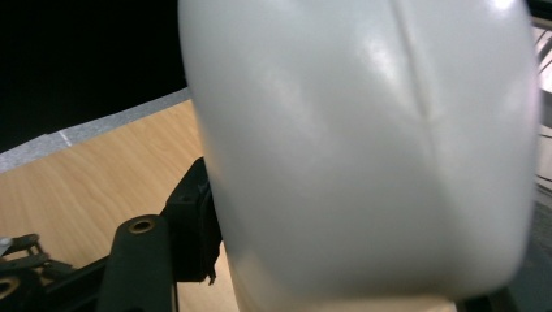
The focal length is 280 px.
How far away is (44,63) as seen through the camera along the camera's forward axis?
3.256 ft

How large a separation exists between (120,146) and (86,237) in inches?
6.54

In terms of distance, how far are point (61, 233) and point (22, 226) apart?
2.02 inches

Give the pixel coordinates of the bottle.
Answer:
(363, 142)

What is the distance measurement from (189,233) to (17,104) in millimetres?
1363

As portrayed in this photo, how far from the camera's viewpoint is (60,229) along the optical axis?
35.1 cm

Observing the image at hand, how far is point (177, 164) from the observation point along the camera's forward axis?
44.4 centimetres

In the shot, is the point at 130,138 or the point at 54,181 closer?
the point at 54,181

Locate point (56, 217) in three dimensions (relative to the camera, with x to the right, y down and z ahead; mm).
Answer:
(-283, 80, 362)

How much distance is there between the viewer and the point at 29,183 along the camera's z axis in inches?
15.67

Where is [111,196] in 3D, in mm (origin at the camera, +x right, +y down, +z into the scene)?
(-227, 57, 390)

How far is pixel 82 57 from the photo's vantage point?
3.410 feet

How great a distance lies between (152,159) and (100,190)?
8.5 centimetres

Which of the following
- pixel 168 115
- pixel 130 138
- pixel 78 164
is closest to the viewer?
pixel 78 164

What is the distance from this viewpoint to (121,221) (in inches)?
14.34

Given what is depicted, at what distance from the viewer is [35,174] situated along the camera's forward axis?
41.0cm

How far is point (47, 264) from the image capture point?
11.07 inches

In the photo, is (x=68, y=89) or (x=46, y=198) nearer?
(x=46, y=198)
